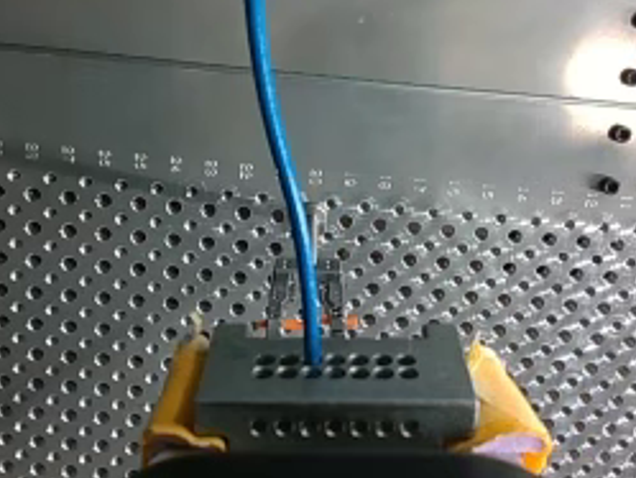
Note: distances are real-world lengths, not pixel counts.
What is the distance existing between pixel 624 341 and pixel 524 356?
2.41 inches

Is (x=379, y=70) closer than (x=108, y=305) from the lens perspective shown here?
Yes

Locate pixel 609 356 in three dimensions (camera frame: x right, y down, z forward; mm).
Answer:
(180, 73, 473)

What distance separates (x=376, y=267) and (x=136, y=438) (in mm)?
189

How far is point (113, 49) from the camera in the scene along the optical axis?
1.378 ft

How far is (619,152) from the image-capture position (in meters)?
0.436

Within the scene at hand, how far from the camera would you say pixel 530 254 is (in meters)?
0.455

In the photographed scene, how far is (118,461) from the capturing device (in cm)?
49.5

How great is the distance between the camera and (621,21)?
416mm

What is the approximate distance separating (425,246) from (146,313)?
0.171 metres

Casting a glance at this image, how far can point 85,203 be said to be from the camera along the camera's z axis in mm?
443

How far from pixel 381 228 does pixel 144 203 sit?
0.458 feet

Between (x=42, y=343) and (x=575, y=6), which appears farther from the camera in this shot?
(x=42, y=343)

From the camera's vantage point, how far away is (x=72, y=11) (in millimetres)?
414

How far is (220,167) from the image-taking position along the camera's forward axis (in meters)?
0.438

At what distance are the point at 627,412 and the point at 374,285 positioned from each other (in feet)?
0.599

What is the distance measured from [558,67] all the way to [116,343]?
0.994 ft

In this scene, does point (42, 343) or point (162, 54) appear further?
point (42, 343)

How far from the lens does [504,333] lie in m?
0.468

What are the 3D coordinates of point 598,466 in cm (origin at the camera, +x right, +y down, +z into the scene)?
(18.1, 14.7, 49.3)

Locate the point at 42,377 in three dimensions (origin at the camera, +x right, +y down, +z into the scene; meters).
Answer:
(-0.170, 0.085, 0.474)
